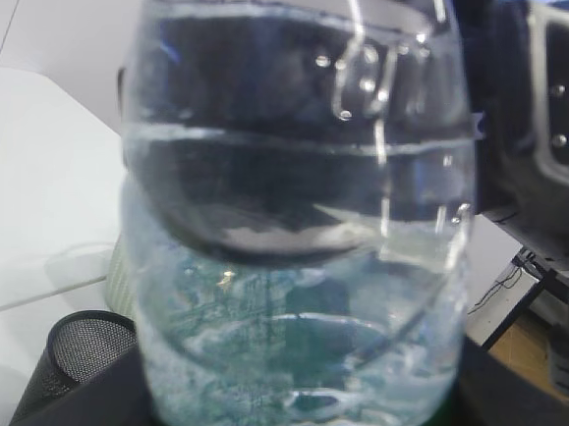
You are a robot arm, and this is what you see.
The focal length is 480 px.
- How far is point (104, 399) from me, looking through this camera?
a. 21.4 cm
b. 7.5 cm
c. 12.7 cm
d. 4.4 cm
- b
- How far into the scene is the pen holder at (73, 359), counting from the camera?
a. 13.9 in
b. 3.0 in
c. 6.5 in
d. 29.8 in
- a
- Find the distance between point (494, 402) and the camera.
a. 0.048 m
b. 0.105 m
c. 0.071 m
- c
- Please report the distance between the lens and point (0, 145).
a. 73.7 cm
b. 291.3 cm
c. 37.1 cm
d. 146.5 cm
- a
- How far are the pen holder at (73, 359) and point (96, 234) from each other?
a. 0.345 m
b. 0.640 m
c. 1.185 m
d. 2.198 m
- a
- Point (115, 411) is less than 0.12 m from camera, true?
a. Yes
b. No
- a
